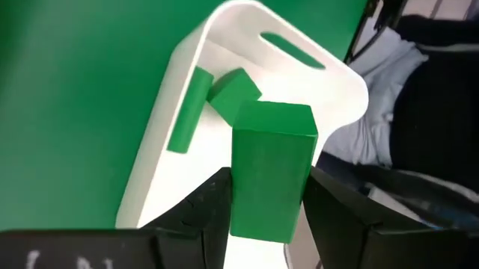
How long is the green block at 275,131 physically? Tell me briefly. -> I'd put the green block at 275,131 at 6.1 centimeters.
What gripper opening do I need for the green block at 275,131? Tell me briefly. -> Somewhere near 2.8 centimeters.
